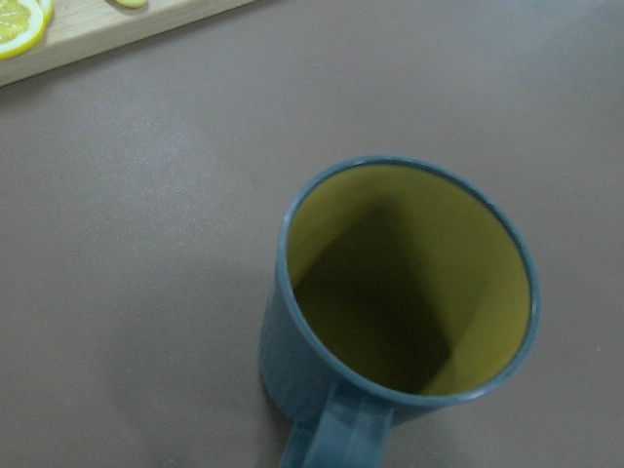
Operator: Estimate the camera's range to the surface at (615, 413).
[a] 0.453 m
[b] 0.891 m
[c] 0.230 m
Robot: [c] 0.230 m
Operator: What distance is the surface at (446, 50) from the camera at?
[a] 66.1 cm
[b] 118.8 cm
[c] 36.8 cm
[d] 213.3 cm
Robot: [c] 36.8 cm
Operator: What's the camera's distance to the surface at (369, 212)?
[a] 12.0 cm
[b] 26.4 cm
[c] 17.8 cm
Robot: [c] 17.8 cm
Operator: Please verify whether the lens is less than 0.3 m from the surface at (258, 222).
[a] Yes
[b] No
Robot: [a] Yes
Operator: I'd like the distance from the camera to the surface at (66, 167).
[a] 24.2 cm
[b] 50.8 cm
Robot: [a] 24.2 cm
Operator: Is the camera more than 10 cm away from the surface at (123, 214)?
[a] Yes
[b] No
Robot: [a] Yes
